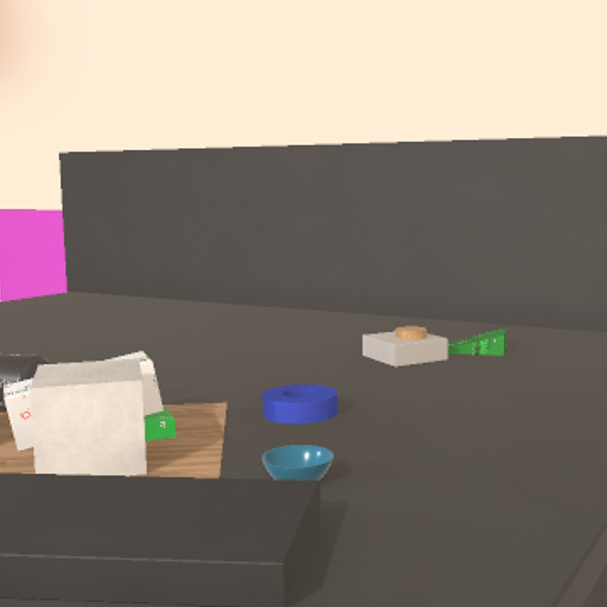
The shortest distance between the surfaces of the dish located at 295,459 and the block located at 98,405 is 87 millimetres.
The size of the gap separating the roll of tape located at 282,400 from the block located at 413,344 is 184 millimetres.
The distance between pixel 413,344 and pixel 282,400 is 270 millimetres.
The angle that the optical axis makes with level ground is 8°.
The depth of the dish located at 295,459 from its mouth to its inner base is 14 millimetres.
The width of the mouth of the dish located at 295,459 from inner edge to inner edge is 49 millimetres.
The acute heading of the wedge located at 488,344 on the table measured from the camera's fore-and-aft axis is 72°.
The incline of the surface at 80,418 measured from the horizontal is 90°.
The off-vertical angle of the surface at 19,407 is 0°.
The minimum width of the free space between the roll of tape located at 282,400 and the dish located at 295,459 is 116 millimetres.
